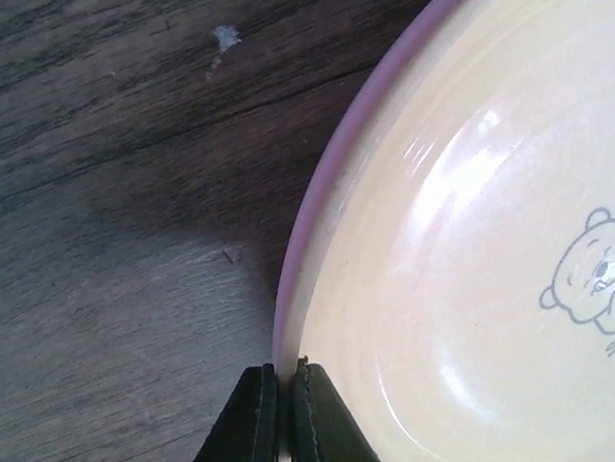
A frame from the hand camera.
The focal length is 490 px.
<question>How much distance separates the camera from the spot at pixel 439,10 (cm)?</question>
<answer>Approximately 8.8 cm.</answer>
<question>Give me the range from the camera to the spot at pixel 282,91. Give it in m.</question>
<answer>Approximately 0.110 m.</answer>
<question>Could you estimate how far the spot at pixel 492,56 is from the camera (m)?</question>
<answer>Approximately 0.095 m.</answer>
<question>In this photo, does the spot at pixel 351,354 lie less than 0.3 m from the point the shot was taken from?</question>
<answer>Yes.</answer>
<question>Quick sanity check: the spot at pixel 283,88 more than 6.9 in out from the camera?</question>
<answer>No.</answer>
